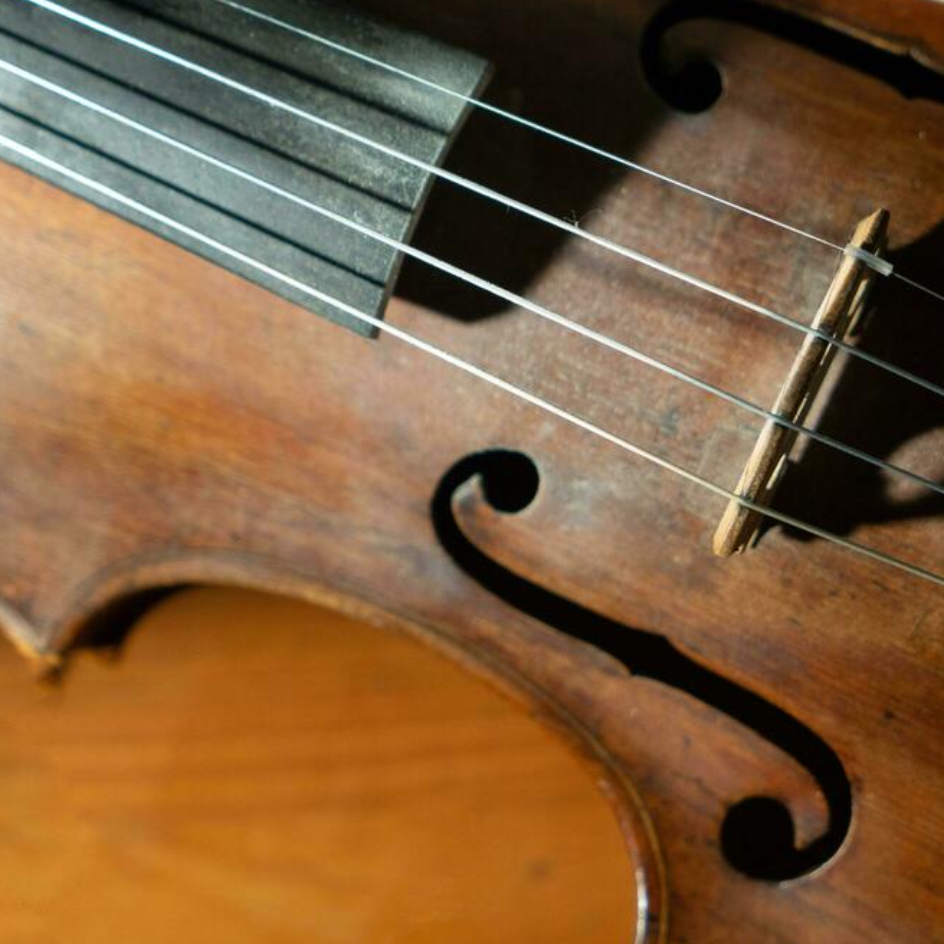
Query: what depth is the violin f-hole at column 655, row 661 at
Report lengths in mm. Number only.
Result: 218
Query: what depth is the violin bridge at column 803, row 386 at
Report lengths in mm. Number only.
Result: 203
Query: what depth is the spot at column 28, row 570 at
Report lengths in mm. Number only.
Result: 236
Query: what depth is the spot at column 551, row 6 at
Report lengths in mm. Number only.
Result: 220
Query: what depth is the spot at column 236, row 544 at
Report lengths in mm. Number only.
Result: 229
